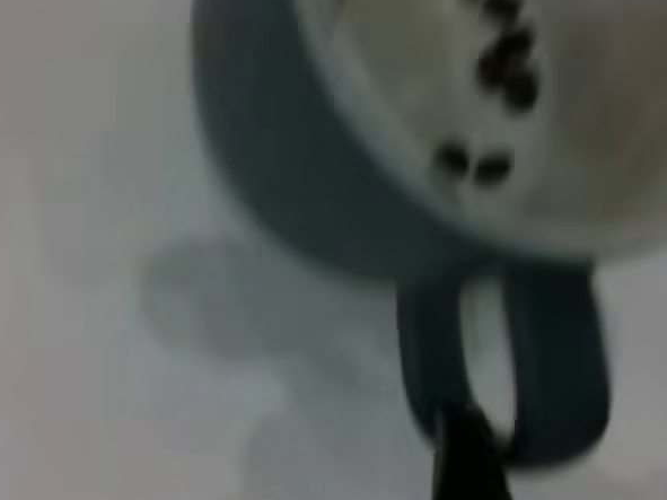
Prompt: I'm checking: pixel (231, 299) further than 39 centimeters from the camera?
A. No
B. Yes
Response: A

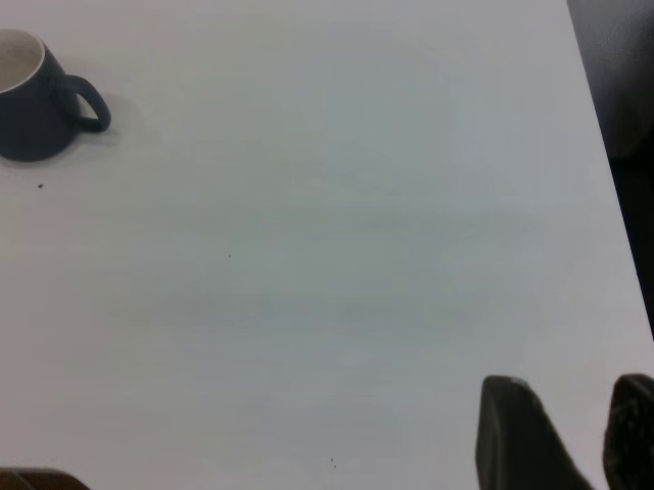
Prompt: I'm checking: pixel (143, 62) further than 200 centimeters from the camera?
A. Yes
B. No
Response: B

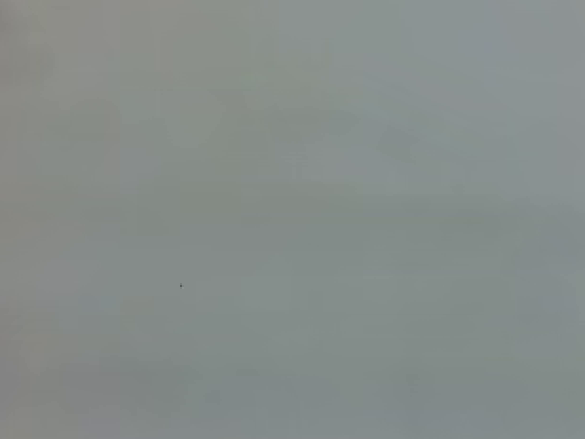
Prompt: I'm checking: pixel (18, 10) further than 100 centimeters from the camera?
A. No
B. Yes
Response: A

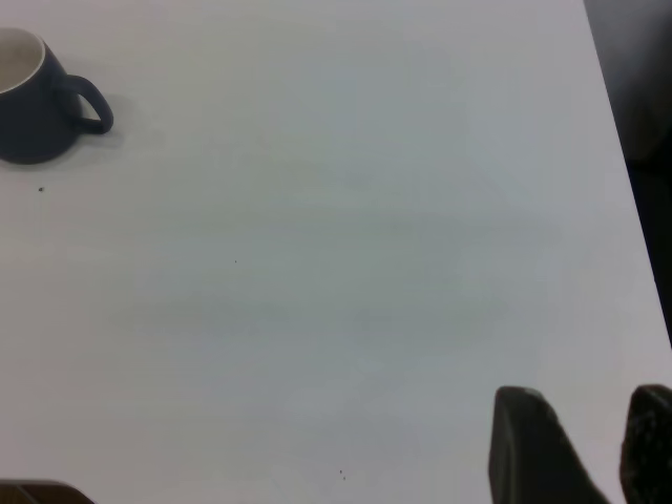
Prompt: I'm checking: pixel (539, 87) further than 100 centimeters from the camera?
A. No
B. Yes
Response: A

